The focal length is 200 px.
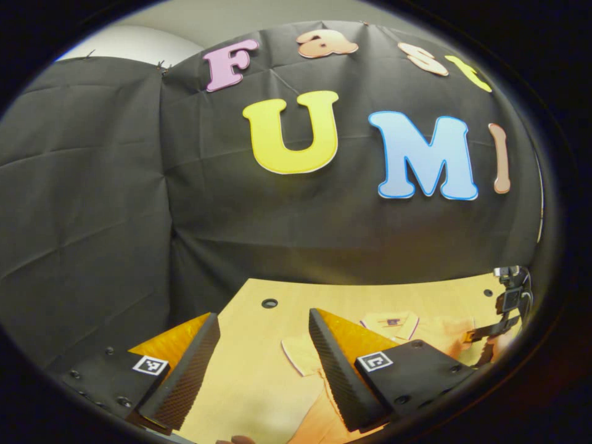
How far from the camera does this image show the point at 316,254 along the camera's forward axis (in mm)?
705

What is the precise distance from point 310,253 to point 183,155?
732mm

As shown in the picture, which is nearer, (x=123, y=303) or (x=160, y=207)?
(x=123, y=303)

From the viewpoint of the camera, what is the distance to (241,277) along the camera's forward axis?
2.567 feet

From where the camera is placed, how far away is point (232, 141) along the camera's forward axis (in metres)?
0.693

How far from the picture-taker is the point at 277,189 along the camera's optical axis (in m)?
0.693

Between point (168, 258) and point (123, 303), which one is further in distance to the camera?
point (168, 258)

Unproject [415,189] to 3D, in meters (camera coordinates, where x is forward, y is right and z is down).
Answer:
(0.594, 0.426, -0.129)

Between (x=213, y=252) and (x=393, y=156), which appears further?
(x=213, y=252)

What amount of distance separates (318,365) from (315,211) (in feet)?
1.802

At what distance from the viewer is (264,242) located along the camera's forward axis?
2.409 feet

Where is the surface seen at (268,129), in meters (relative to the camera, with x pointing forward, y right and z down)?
(0.657, -0.089, -0.395)

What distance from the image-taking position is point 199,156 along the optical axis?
72.7 cm

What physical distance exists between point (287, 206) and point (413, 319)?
63.3 centimetres

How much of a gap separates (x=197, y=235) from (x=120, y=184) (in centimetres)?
44.2

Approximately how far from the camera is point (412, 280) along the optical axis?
646 mm

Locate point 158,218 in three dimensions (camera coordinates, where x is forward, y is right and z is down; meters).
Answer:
(0.762, -0.639, -0.023)

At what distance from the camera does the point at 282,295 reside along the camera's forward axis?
2.280ft

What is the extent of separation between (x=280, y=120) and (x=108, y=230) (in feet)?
2.728

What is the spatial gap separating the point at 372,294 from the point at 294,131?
0.738 m

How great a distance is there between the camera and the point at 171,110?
717mm
